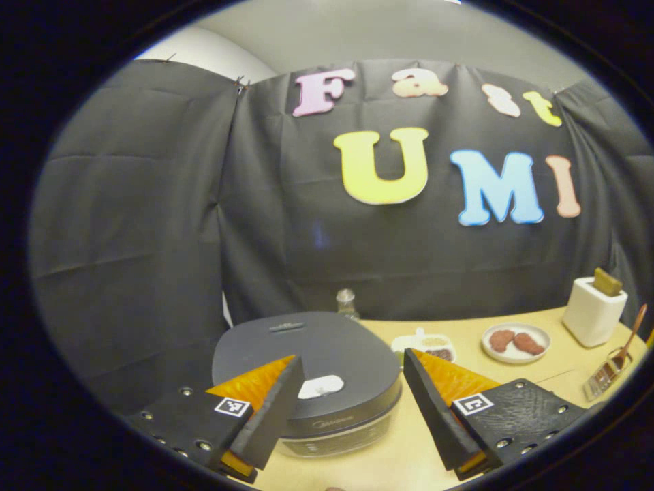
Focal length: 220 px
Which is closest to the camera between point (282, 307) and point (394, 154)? point (394, 154)
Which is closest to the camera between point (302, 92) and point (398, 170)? point (398, 170)
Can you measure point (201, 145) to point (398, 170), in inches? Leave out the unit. 34.1
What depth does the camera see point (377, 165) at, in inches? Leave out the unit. 29.7
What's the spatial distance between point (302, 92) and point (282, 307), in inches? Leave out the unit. 46.3
